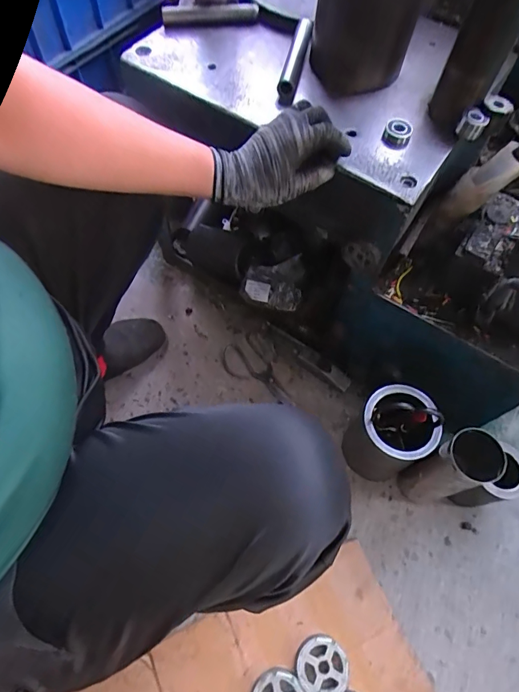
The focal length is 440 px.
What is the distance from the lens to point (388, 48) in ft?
1.857

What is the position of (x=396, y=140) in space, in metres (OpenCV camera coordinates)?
(0.178, -0.268, 0.577)

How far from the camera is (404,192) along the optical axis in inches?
21.34

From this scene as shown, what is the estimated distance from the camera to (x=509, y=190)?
68.9 centimetres

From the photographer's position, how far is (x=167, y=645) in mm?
701

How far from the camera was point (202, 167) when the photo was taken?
19.74 inches

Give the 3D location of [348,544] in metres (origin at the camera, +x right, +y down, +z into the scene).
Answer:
(0.156, 0.348, 0.776)

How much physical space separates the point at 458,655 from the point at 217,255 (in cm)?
82.7

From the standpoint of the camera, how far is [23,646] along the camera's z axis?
0.334m

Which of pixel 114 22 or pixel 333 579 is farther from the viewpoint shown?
pixel 114 22

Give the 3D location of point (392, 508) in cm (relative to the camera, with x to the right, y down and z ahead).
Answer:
(24.5, 29.9, 81.4)

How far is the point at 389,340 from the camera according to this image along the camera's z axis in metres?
0.741

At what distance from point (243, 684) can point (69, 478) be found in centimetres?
51.1

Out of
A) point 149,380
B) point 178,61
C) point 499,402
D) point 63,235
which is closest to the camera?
point 63,235

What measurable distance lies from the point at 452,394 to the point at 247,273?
443 mm

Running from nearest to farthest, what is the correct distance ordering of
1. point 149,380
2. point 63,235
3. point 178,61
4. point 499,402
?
1. point 63,235
2. point 178,61
3. point 499,402
4. point 149,380

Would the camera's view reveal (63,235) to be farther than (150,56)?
No

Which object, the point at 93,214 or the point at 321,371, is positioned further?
the point at 321,371

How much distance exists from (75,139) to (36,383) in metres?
0.243

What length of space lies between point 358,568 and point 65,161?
73.8 centimetres

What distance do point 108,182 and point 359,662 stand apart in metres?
0.767

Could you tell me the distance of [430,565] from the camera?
0.769m

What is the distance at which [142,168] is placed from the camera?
0.463 metres
